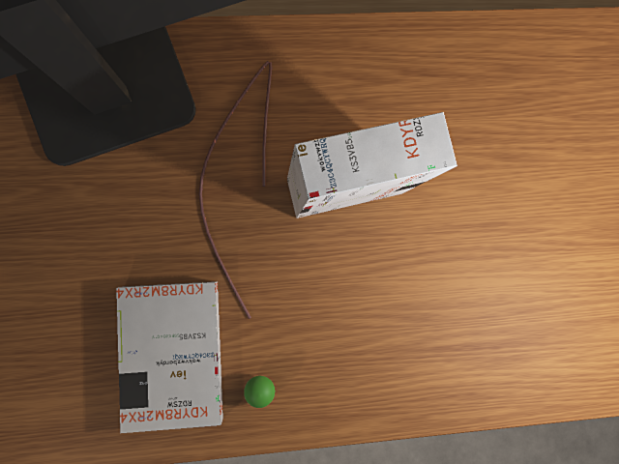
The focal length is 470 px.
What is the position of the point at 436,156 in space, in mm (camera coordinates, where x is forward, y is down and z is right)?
(504, -81, 135)

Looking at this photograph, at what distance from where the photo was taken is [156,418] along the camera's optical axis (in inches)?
25.16

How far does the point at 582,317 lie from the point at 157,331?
0.632m

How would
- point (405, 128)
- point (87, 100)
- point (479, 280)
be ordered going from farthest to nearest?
point (479, 280) → point (87, 100) → point (405, 128)

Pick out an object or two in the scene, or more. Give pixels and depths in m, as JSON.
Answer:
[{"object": "ball", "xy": [259, 391], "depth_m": 0.639}, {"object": "box", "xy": [368, 163], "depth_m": 0.497}, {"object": "book", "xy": [168, 357], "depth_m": 0.645}]

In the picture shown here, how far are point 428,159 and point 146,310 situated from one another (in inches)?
16.51

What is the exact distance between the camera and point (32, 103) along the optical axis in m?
0.668

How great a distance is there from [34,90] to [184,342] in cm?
41.3

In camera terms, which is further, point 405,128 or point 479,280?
point 479,280

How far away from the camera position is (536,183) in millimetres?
736

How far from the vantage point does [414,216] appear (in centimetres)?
71.6

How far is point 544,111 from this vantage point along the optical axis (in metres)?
0.744

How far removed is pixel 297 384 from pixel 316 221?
23.7cm

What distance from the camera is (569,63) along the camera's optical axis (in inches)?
29.63

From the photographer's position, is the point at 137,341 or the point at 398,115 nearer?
the point at 137,341

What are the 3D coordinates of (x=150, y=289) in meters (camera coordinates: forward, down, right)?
(0.649, 0.079, -0.217)

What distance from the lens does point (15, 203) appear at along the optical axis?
0.667 meters

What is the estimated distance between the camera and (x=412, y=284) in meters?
0.709
